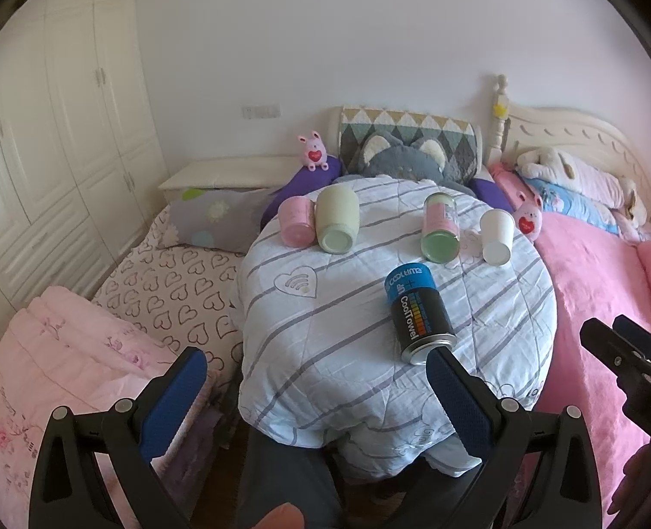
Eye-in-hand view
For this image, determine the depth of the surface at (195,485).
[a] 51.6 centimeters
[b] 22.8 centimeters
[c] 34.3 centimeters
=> a
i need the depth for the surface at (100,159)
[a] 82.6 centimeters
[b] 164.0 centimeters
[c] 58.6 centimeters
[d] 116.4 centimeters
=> d
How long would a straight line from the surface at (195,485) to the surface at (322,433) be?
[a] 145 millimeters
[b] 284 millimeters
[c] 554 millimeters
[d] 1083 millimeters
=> c
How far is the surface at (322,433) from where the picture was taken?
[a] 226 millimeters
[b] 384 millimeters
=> b
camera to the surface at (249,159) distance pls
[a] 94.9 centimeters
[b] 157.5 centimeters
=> b
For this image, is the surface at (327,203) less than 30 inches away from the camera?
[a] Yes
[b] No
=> a
